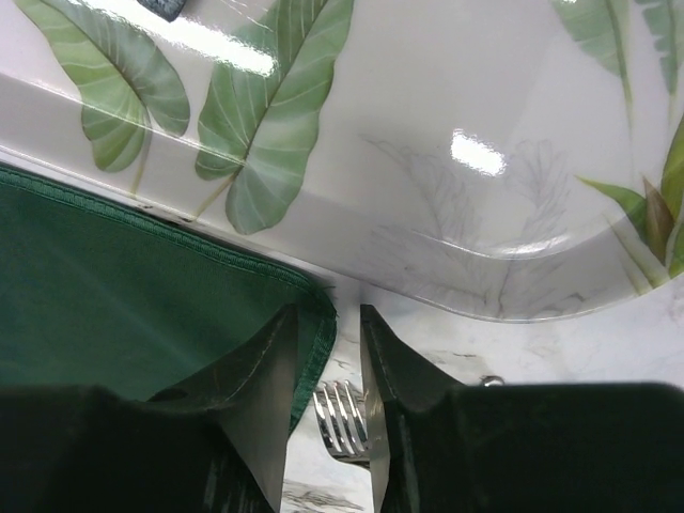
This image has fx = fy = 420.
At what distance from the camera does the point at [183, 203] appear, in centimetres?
11.2 centimetres
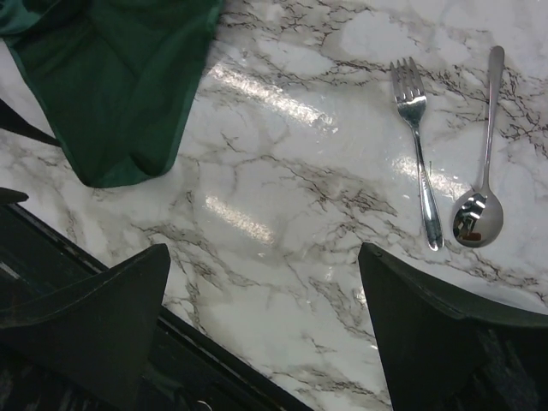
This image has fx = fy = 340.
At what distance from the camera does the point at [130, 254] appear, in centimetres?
37.4 centimetres
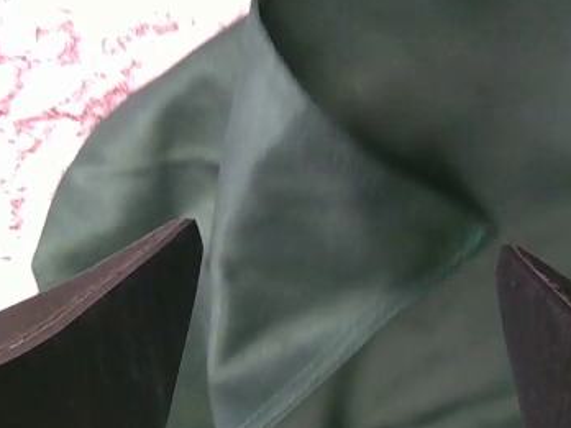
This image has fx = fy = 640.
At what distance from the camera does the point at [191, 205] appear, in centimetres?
21.2 centimetres
